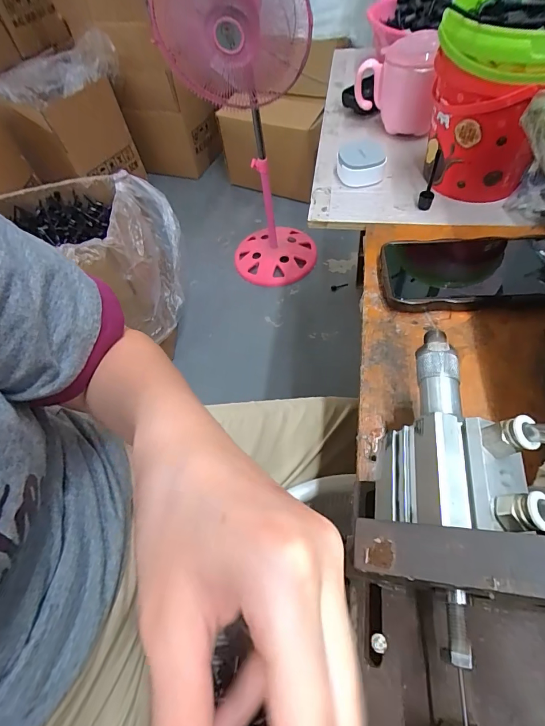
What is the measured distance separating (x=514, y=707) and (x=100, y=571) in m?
0.297

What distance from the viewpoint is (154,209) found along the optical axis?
1.019 meters

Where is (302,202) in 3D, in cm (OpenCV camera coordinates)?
(12.9, -68.2, 155.0)

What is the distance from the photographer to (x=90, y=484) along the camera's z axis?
0.350 metres

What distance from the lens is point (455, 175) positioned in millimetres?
383

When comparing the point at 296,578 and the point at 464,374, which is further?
the point at 464,374

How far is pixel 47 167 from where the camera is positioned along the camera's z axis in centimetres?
140.5

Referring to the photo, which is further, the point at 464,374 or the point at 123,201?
the point at 123,201

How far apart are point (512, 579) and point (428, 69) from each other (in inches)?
19.05

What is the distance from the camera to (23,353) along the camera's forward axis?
22.8 centimetres

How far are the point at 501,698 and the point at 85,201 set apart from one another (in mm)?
1230

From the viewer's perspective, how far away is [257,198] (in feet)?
5.012

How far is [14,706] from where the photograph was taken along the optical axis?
27.6 cm

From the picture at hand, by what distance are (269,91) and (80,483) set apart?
0.945 metres

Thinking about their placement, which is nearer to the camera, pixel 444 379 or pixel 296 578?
pixel 296 578

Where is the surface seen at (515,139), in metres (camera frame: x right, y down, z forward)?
(0.226, -0.208, 0.330)

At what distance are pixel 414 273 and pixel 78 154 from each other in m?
1.645

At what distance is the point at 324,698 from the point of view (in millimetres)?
106

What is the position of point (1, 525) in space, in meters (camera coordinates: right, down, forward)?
(-0.152, 0.091, 0.226)

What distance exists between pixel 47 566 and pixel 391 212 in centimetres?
45.0

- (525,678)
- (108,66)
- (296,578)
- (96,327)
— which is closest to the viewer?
(296,578)

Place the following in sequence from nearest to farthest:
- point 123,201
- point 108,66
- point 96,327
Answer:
point 96,327 → point 123,201 → point 108,66

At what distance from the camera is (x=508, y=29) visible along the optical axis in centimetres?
27.8
